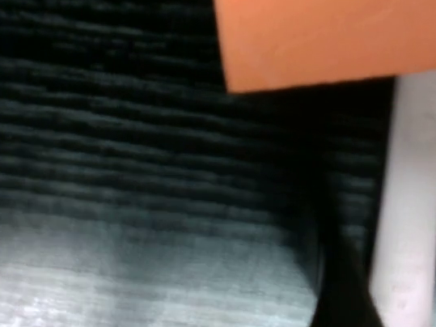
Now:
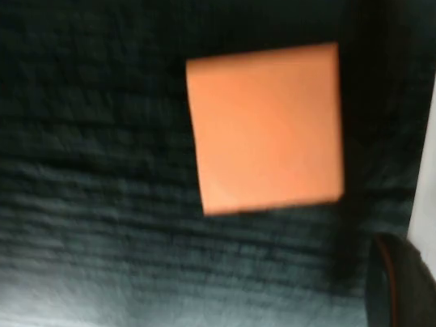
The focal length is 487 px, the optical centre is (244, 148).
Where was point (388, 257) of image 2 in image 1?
on the gripper
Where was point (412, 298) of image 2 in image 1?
on the gripper
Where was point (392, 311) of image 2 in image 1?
on the gripper
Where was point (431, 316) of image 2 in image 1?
on the gripper
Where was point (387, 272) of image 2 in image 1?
on the gripper
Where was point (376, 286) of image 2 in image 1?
on the gripper
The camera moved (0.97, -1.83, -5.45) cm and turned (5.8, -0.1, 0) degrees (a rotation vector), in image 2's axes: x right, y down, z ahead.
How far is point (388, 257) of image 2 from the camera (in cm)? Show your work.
Same point in image 1: it moves with the camera, so can't triangulate
Depth ≈ 9.8 cm
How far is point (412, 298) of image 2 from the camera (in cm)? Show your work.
Same point in image 1: it moves with the camera, so can't triangulate
Depth ≈ 8.3 cm
